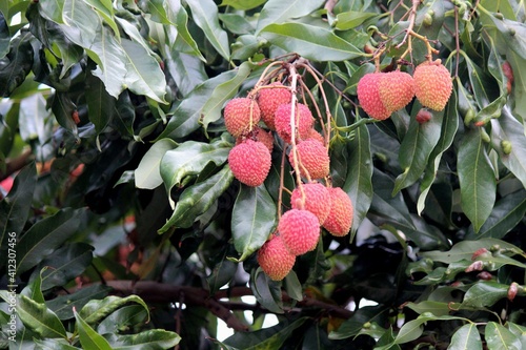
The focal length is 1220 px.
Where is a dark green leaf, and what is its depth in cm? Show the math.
Position in the image: (360, 175)
Endpoints: (355, 231), (360, 126)
Size in the image = √((360 - 355)² + (231 - 126)²) = 105 px
Physical size ≈ 8.2 cm
Depth = focal length × physical size / size in the image = 1220 × 8.2 / 105 = 95.3 cm
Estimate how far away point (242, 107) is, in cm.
86.8
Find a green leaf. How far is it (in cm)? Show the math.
Position in the image: (439, 150)
Endpoints: (418, 212), (456, 90)
Size in the image = √((456 - 418)² + (212 - 90)²) = 128 px
Physical size ≈ 9.8 cm
Depth = focal length × physical size / size in the image = 1220 × 9.8 / 128 = 93.4 cm
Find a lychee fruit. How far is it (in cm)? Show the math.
Position in the image: (339, 212)
Endpoints: (338, 235), (340, 188)
Size in the image = √((340 - 338)² + (235 - 188)²) = 47 px
Physical size ≈ 3.4 cm
Depth = focal length × physical size / size in the image = 1220 × 3.4 / 47 = 88.3 cm
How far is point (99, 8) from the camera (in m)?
0.872
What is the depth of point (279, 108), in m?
0.861
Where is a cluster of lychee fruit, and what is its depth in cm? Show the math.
Position in the image: (304, 162)
Endpoints: (260, 86), (310, 250)
Size in the image = √((310 - 260)² + (250 - 86)²) = 171 px
Physical size ≈ 12.1 cm
Depth = focal length × physical size / size in the image = 1220 × 12.1 / 171 = 86.3 cm
